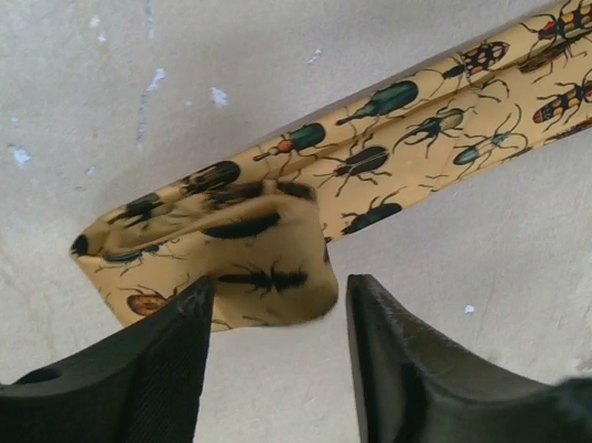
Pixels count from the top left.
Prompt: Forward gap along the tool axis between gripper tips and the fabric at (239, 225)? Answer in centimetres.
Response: 1.0 cm

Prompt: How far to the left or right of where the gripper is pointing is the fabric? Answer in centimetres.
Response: 1.4 cm to the left

